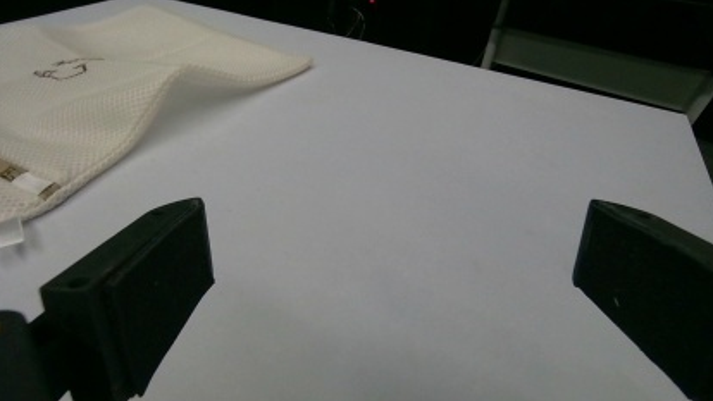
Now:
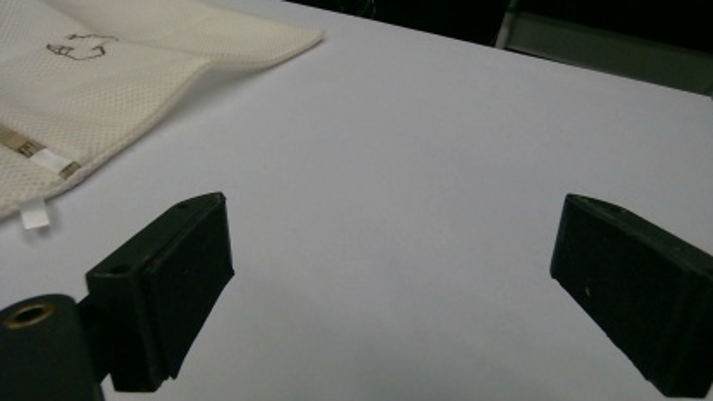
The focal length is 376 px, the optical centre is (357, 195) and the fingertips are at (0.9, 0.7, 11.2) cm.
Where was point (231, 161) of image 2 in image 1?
[221, 182]
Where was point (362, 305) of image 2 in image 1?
[354, 324]
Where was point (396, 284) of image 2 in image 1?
[390, 302]
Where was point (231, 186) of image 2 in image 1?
[220, 207]
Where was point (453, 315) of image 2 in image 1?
[451, 333]
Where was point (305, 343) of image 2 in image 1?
[295, 363]
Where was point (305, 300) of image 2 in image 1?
[294, 320]
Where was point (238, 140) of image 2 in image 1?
[228, 160]
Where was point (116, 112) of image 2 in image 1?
[96, 131]
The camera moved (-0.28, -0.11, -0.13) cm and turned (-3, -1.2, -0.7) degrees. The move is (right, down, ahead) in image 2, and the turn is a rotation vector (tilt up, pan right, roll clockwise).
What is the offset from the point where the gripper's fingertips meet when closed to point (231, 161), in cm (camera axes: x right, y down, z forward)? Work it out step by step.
Match in image 1: (221, 182)
Lens distortion: small
Corrected for the turn = (221, 182) rotated by (3, 1.2, 0.7) degrees = (230, 161)
Parallax in x = 230 - 231 = -1 px, too small to triangulate
Depth: about 26.1 cm
Right of the camera = (x - centre x) * depth / focal length = (231 - 357) * 26.1 / 376 = -8.7 cm
Down from the camera = (y - centre y) * depth / focal length = (161 - 195) * 26.1 / 376 = -2.4 cm
Offset = (right, down, depth) - fingertips = (-8.7, -2.4, 26.1) - (0.9, 0.7, 11.2) = (-9.6, -3.1, 14.9) cm
Would closing now pinch that exact spot? no
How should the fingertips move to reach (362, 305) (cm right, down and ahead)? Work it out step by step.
Match in image 1: (354, 324)
Lens distortion: small
Corrected for the turn = (354, 324) rotated by (3, 1.2, 0.7) degrees = (360, 302)
Parallax in y = 302 - 305 = -3 px, too small to triangulate
Depth: about 18.7 cm
Right of the camera = (x - centre x) * depth / focal length = (362 - 357) * 18.7 / 376 = 0.2 cm
Down from the camera = (y - centre y) * depth / focal length = (305 - 195) * 18.7 / 376 = 5.5 cm
Offset = (right, down, depth) - fingertips = (0.2, 5.5, 18.7) - (0.9, 0.7, 11.2) = (-0.7, 4.8, 7.5) cm
Would closing now pinch that exact spot? no
